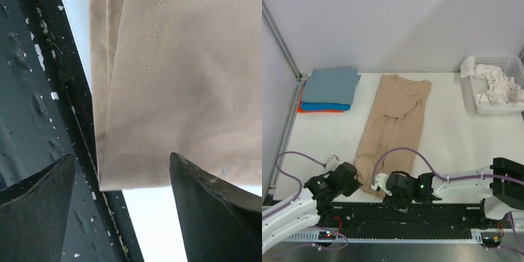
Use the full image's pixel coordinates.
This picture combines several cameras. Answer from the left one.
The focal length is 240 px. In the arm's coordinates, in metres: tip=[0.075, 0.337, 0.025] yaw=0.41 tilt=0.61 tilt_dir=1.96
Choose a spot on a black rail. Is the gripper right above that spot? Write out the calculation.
Black rail: at (26, 98)
Going straight down, the gripper lands at: (121, 152)
Offset right in the picture ~ -0.060 m
Offset up in the picture ~ 0.037 m
Picture right, in the arm's axes = (cos(yaw), sin(yaw)) = (cos(0.41), sin(0.41)) = (0.917, 0.399)
Picture up, in the arm's axes = (-sin(yaw), cos(yaw)) = (-0.399, 0.917)
Move = offset right * picture right + offset up * picture up = -0.060 * (0.917, 0.399) + 0.037 * (-0.399, 0.917) = (-0.070, 0.010) m
Target = tip + move = (0.075, 0.337) + (-0.070, 0.010) = (0.005, 0.347) m
Length of the move = sqrt((-0.070)**2 + 0.010**2) = 0.071 m
Lined up (within 0.02 m)? 0.071 >= 0.02, so no
